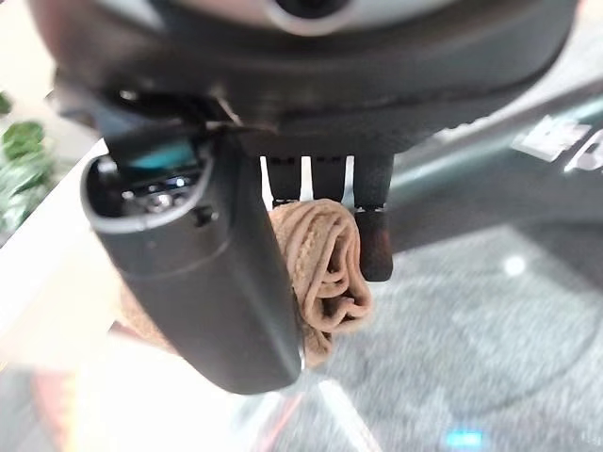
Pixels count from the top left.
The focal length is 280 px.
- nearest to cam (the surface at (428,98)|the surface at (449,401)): surface at (428,98)
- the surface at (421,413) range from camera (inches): 15.0
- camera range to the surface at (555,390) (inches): 13.1
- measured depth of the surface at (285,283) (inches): 3.2
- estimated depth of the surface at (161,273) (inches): 2.4
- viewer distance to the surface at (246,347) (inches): 3.1
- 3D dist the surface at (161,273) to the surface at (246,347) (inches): 1.3
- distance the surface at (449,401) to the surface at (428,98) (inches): 17.2
